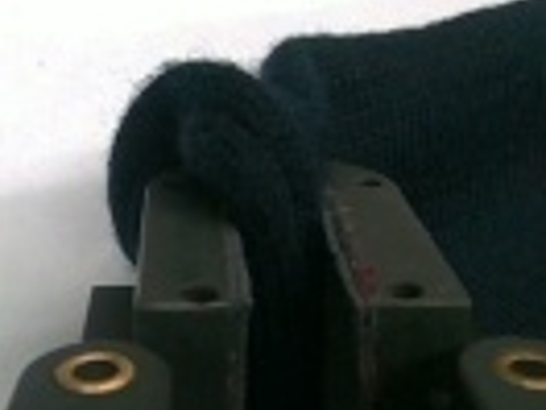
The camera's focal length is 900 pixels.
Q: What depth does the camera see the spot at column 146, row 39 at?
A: Close to 5.9 inches.
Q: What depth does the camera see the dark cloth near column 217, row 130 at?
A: Close to 3.9 inches.
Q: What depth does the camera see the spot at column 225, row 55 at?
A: Close to 6.1 inches.
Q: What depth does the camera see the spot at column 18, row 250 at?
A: Close to 4.7 inches.
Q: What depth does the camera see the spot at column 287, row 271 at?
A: Close to 3.7 inches.
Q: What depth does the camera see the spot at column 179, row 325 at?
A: Close to 3.1 inches.
